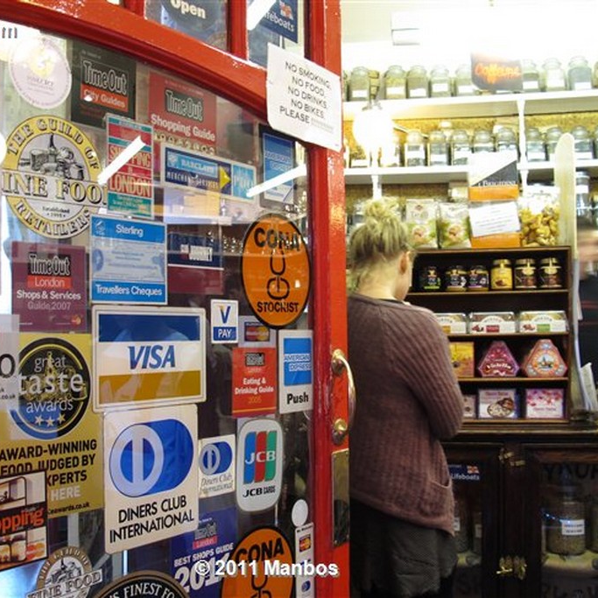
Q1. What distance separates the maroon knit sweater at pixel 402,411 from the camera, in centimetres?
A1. approximately 256.9 centimetres

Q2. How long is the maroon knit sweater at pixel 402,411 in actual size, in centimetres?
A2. approximately 60.0 centimetres

